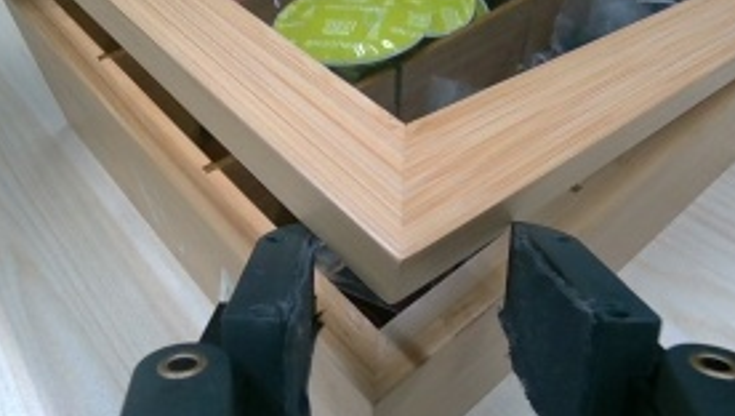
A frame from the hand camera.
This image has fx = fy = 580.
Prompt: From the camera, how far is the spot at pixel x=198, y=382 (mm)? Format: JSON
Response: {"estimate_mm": 63}

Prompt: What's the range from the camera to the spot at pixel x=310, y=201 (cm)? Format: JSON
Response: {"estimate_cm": 9.5}

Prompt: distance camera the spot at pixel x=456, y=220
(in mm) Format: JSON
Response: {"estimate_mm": 90}

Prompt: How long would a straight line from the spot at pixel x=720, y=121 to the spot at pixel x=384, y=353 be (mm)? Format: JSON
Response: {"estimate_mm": 144}

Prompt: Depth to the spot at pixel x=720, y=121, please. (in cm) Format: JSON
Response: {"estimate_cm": 19.1}

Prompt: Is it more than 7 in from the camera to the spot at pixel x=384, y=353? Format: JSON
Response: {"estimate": false}

